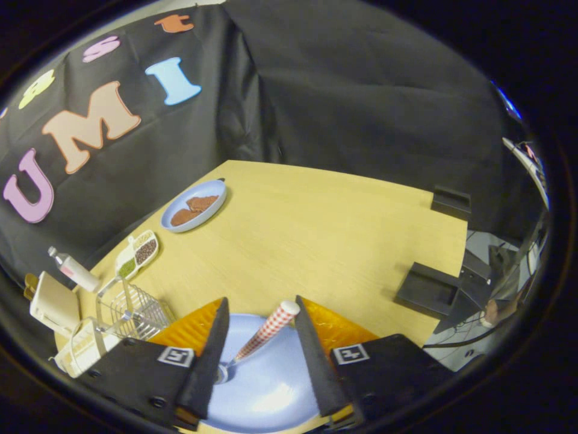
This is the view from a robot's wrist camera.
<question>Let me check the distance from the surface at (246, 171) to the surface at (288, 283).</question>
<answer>45.9 centimetres</answer>
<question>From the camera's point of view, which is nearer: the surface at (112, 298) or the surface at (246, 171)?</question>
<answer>the surface at (112, 298)</answer>
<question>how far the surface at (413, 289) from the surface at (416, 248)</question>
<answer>9.8 centimetres</answer>
